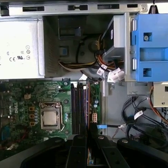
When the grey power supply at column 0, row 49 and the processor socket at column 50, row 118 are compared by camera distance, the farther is the processor socket.
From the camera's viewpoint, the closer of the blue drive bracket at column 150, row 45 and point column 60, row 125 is the blue drive bracket at column 150, row 45.
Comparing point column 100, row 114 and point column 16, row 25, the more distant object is point column 100, row 114.
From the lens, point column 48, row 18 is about nineteen centimetres away.
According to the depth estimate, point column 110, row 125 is thirty-two centimetres from the camera.
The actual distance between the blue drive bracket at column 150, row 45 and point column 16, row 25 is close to seventeen centimetres.
